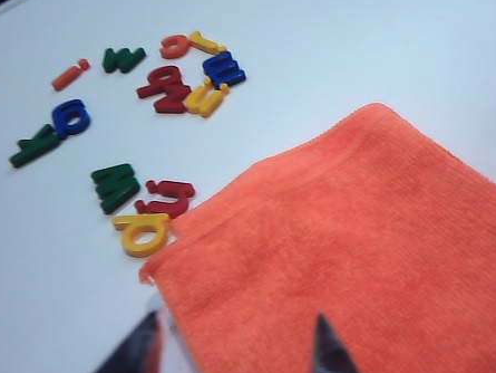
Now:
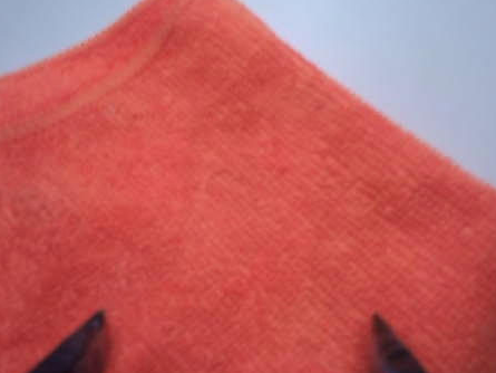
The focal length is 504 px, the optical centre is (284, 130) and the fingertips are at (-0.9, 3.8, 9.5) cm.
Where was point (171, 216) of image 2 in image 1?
[371, 241]
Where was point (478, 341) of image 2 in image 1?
out of view
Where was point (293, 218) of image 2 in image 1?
[446, 246]
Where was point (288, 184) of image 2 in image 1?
[442, 227]
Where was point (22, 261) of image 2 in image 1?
[298, 254]
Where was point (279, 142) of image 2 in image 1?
[435, 202]
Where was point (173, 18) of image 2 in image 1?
[368, 128]
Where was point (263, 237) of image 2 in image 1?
[427, 256]
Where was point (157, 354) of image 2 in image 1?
[371, 311]
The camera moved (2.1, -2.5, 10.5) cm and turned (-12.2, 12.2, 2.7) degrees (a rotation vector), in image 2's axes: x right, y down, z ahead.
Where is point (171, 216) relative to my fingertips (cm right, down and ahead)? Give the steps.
In image 1: (371, 241)
Lens distortion: small
With the camera's turn undone = (371, 241) rotated by (12.2, -12.2, -2.7) degrees = (264, 129)
Shift in x = 264 − 171 = 93 px
Pixels from centre = 264 − 284 = -20 px
Depth = (focal length × move right − pixels from centre × move ahead) ÷ shift = (504 × 2.1 − (-20) × 10.5) ÷ 93 = (1058.4 − (-210)) ÷ 93 = 1268.4 ÷ 93 = 13.6 cm
Right of the camera = (x − centre x) × depth ÷ focal length = (171 − 284) × 13.6 ÷ 504 = -3.0 cm
Down from the camera = (y − centre y) × depth ÷ focal length = (216 − 130) × 13.6 ÷ 504 = 2.3 cm
From the fingertips = (right, down, depth) − fingertips = (-3.0, 2.3, 13.6) − (-0.9, 3.8, 9.5) = (-2.1, -1.5, 4.1) cm
Between the fingers? no
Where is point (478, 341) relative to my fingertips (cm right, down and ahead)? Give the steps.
In image 1: out of view, so can't triangulate
Estimated depth ≈ 11.3 cm
Right of the camera = (x − centre x) × depth ÷ focal length = (478 − 284) × 11.3 ÷ 504 = 4.3 cm
Down from the camera = (y − centre y) × depth ÷ focal length = (341 − 130) × 11.3 ÷ 504 = 4.7 cm
From the fingertips = (right, down, depth) − fingertips = (4.3, 4.7, 11.3) − (-0.9, 3.8, 9.5) = (5.2, 0.9, 1.8) cm
Between the fingers? no
